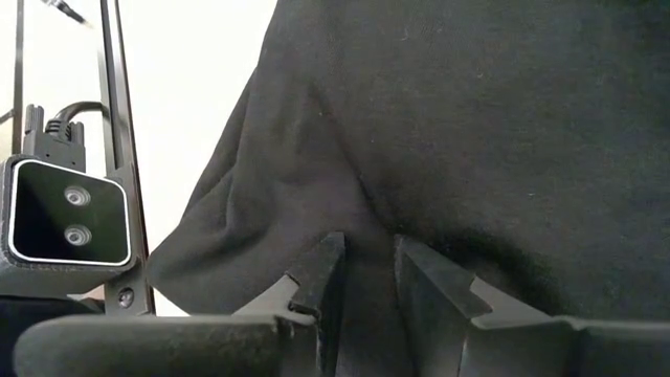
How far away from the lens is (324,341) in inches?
2.58

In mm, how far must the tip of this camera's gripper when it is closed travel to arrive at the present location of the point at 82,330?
84

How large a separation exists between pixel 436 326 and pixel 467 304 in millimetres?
14

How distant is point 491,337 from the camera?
53 millimetres

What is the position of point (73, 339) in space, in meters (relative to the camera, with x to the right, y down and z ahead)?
(-0.026, 0.015, 0.033)

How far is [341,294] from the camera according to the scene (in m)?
0.10

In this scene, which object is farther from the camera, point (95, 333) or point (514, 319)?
point (514, 319)

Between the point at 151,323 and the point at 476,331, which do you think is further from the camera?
the point at 476,331

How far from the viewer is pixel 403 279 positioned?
9.6cm

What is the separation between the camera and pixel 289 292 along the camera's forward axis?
66mm

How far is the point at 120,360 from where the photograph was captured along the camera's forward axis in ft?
0.11

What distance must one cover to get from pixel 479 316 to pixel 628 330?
0.086 feet

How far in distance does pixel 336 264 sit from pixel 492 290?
34mm

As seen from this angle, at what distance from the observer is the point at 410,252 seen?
0.294 ft

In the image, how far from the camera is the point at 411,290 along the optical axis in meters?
0.09

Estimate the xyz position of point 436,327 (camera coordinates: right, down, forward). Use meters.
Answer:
(0.022, 0.030, 0.074)

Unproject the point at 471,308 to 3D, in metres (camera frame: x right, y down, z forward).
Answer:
(0.025, 0.022, 0.062)

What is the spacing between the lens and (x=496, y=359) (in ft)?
0.17

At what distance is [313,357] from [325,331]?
1.2cm

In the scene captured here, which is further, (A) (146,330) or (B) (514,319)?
(B) (514,319)

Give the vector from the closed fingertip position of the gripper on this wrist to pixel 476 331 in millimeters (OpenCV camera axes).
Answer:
(13, 5, -53)
